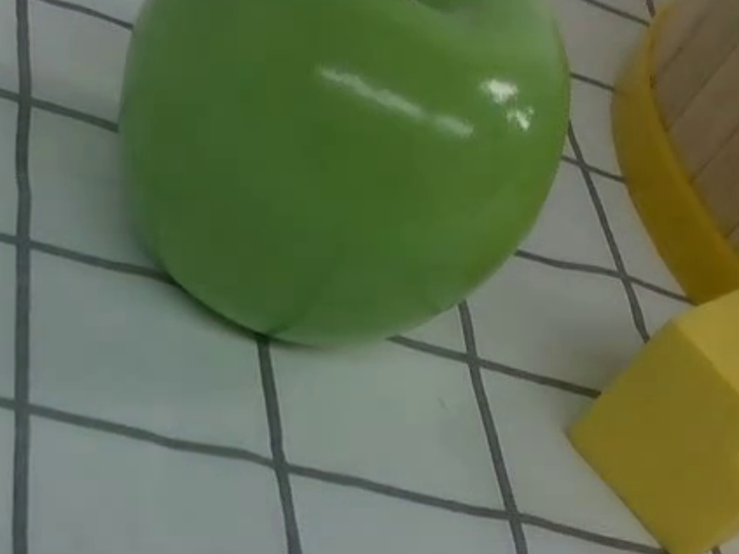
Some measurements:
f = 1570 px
Say which is nearer to the lens: the point at (697, 93) or the point at (315, 114).
the point at (315, 114)
Give me the range from the camera to the point at (379, 441).
28.4 cm
Is the point at (301, 549) in excess of 20 cm from the lens?
yep
how far is it the point at (697, 93) to the point at (177, 88)
16.5 cm
How far is the point at (48, 394) to the point at (315, 114)?
6.1 cm
Find the depth of the point at (81, 238).
28.1 cm
